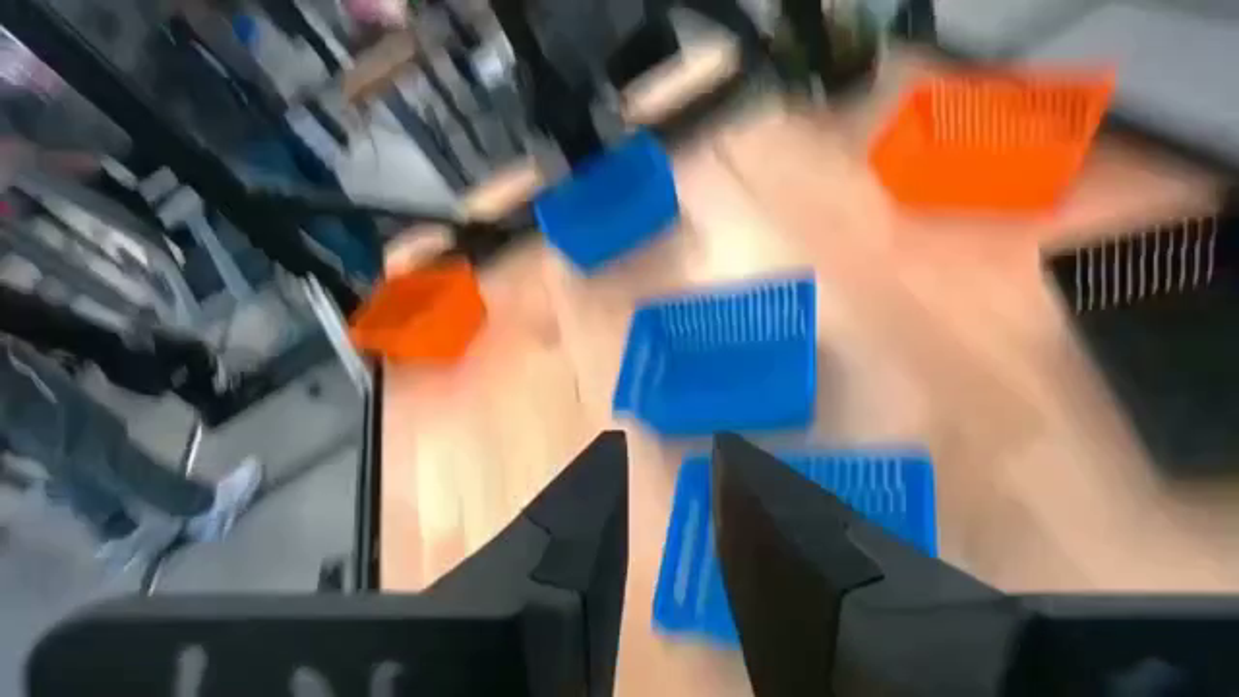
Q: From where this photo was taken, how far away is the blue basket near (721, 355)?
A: 53.6 cm from the camera.
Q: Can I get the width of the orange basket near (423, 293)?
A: Something like 16.7 cm.
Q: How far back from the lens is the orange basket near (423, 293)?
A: I'd say 80.1 cm.
